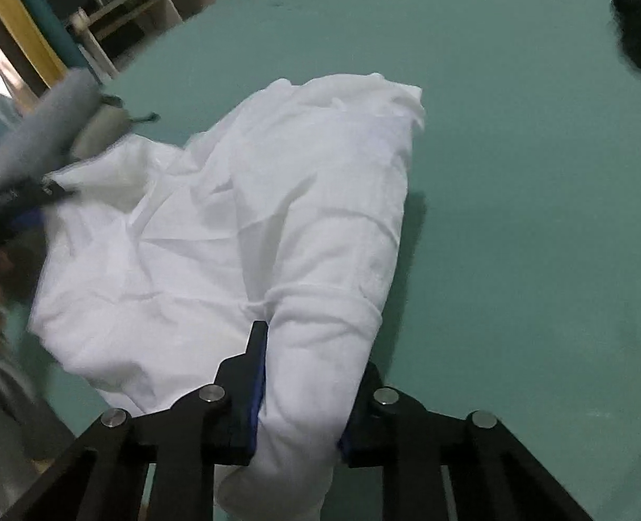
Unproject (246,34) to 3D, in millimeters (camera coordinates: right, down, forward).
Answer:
(-134, -429, 493)

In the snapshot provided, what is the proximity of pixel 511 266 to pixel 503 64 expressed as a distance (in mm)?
247

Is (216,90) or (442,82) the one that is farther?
(216,90)

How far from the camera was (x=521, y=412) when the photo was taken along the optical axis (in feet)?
0.387

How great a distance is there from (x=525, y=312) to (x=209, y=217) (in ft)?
0.584

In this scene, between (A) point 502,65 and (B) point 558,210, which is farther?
(A) point 502,65

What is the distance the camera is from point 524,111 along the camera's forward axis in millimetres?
213

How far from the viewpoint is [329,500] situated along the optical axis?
0.121m

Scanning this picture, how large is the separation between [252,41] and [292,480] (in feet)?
1.926

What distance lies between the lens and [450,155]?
0.681 feet

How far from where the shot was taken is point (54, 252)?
0.188m

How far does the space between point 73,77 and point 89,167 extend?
9.65 inches

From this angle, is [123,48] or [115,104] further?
[123,48]

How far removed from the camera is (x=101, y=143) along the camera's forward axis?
34.4 centimetres

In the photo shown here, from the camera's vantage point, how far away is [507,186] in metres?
0.182

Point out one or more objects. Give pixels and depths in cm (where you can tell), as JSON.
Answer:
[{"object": "green bed sheet", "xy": [536, 219], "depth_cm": 16.5}, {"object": "crumpled white garment", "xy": [247, 219]}]

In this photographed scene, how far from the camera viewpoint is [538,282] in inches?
5.79

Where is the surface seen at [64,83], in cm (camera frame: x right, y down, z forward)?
(-34.8, -24.3, 28.8)
